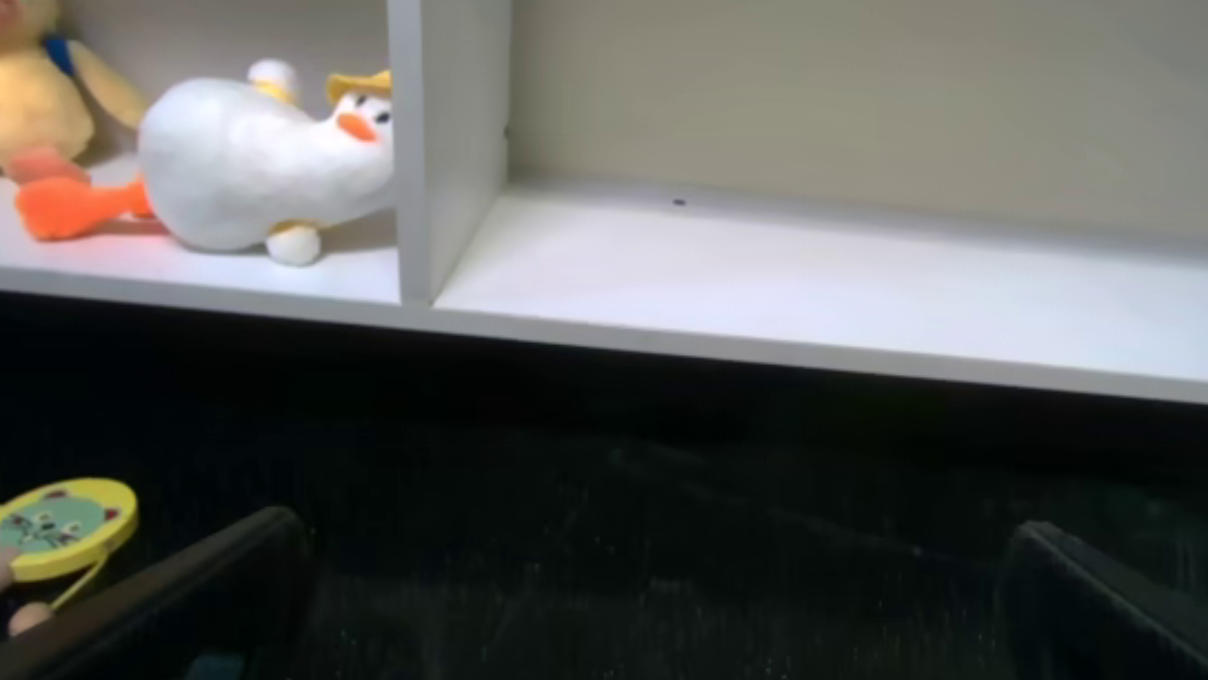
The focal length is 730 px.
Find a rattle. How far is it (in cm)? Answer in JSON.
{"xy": [49, 527], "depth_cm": 27.5}
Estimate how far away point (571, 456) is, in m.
0.38
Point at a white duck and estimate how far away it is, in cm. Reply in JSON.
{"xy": [263, 165], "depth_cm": 29.7}
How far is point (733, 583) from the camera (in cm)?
31.1
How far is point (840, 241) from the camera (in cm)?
41.4
